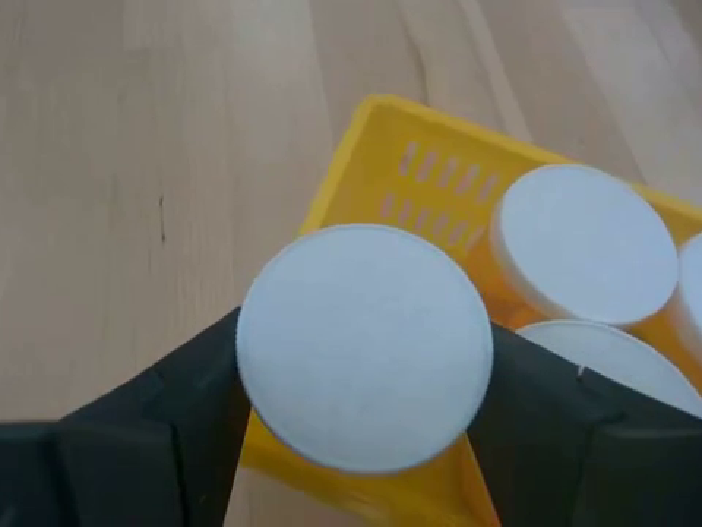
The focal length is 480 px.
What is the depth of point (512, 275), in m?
0.11
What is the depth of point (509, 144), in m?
0.14
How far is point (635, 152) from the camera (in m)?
0.22
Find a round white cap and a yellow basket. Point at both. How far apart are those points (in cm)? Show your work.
Round white cap: at (601, 349), depth ~ 10.4 cm
Yellow basket: at (423, 173), depth ~ 15.7 cm
Offset in the image plane ~ 5.5 cm
Depth offset = 15.7 - 10.4 = 5.3 cm
Distance = sqrt(offset in the image plane**2 + depth offset**2) = sqrt(5.5**2 + 5.3**2) = 7.6 cm
